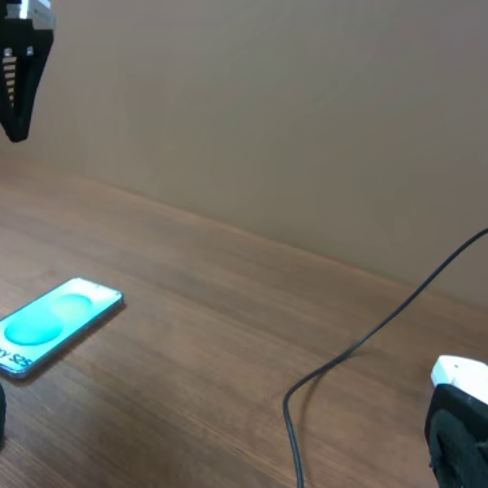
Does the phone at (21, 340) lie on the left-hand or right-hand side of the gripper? Hmm, left.
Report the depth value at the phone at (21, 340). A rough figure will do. Estimated at 373 millimetres.
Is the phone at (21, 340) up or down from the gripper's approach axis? It's down in the gripper's frame.
